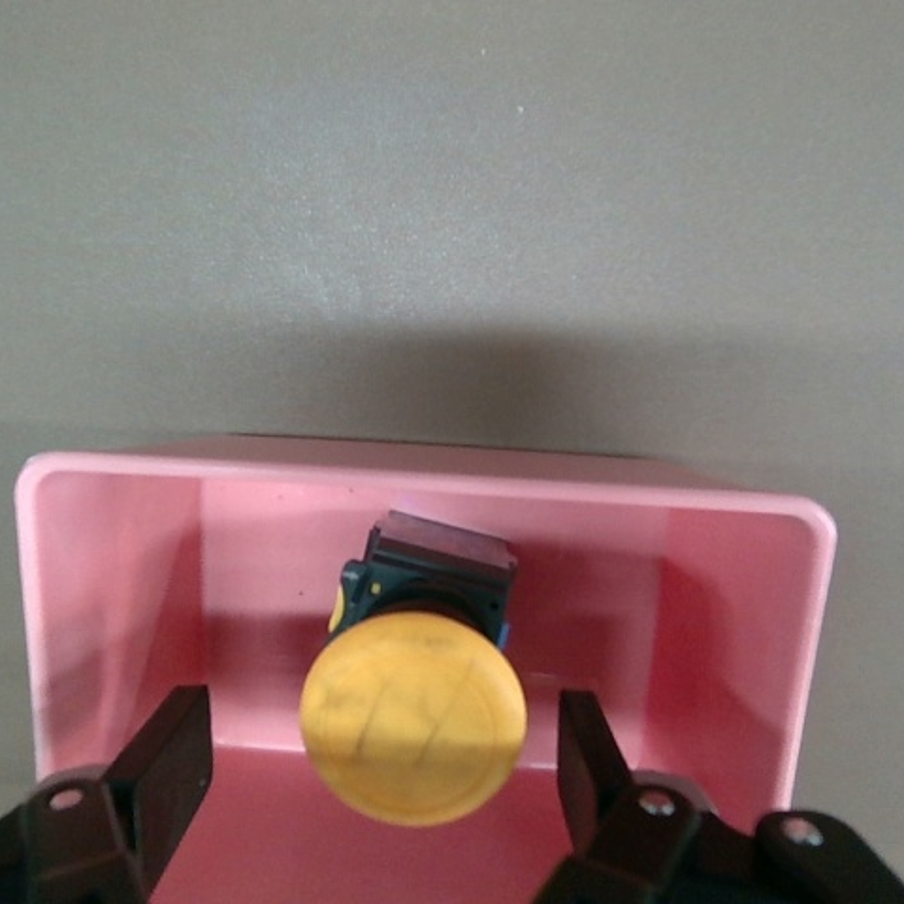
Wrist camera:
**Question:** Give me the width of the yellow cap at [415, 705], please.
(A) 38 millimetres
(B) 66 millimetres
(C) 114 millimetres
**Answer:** A

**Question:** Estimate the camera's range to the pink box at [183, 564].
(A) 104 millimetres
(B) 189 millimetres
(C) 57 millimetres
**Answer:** B

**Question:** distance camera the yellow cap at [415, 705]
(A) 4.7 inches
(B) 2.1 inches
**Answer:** A

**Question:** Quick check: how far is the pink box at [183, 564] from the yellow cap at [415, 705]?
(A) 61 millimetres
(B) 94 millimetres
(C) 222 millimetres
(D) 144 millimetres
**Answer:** B

